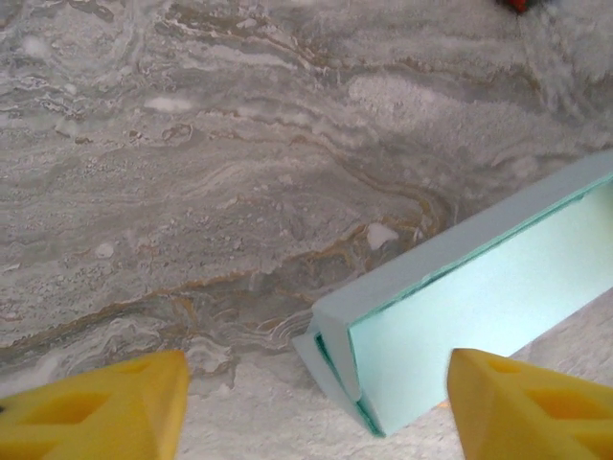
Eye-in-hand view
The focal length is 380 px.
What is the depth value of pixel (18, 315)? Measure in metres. I'd estimate 0.220 m.
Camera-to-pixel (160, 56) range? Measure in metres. It's roughly 0.287 m from the lens.
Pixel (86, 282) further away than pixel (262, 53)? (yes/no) No.
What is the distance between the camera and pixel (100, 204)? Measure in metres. Roughly 0.246 m.
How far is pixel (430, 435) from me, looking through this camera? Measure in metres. Depth: 0.222 m.
